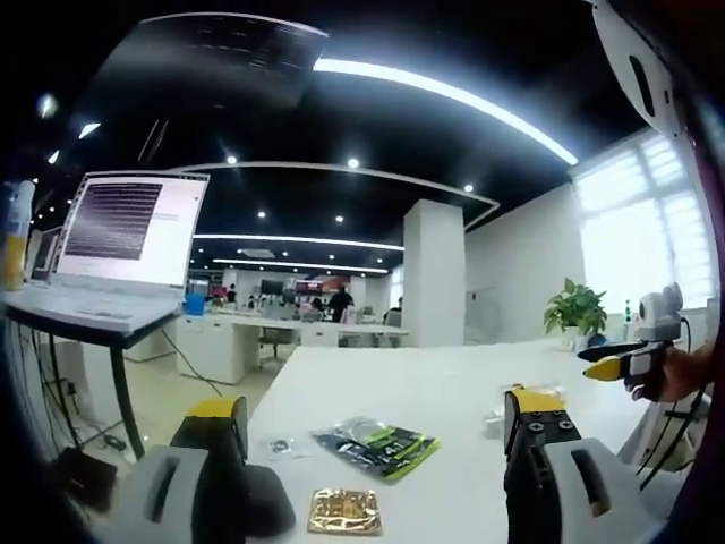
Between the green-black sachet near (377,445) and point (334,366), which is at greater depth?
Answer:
That would be point (334,366).
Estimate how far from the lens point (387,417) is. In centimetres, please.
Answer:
Roughly 38.2 cm from the viewpoint.
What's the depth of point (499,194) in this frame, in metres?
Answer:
I'd say 2.891 m.
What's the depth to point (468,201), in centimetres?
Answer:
About 331.8 cm.
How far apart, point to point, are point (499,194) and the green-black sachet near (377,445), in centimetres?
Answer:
Estimated: 352.0 cm.
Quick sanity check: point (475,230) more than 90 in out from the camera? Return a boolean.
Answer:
true
